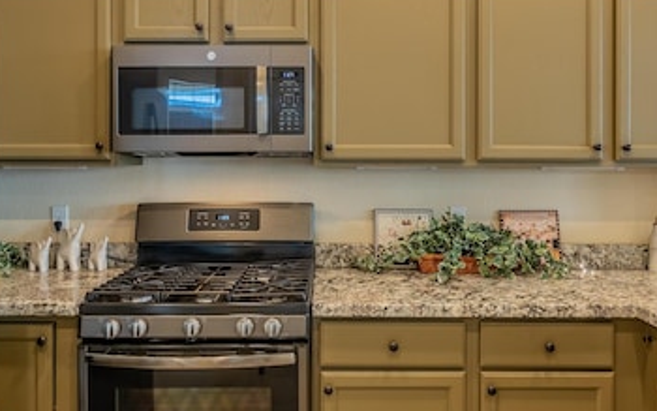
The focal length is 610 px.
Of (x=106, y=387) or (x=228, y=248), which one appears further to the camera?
(x=228, y=248)

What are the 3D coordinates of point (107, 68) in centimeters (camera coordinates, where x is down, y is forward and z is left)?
(-54, 249, 86)

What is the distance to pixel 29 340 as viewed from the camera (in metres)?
2.16

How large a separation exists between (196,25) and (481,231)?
55.9 inches

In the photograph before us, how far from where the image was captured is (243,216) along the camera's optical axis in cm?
271

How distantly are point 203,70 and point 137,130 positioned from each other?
1.13 feet

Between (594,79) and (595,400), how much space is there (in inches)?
47.9

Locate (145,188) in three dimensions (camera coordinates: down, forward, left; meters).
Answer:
(-0.08, 2.84, 0.81)

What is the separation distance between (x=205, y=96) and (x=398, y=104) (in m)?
0.75

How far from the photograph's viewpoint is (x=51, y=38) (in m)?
2.51

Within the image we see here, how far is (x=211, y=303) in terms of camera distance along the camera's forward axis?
2.05 meters

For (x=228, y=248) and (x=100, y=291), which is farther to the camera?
(x=228, y=248)

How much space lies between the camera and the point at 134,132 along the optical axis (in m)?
2.44

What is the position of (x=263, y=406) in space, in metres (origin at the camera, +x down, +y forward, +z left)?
(0.66, 2.06, 0.21)

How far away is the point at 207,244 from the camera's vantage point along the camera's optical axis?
8.93 ft

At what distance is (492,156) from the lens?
2.40 metres

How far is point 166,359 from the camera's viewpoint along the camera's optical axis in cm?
203

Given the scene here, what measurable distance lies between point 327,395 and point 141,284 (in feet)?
2.62

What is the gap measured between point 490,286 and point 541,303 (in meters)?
0.27

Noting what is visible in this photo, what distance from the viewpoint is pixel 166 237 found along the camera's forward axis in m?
2.72

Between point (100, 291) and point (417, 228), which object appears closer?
point (100, 291)
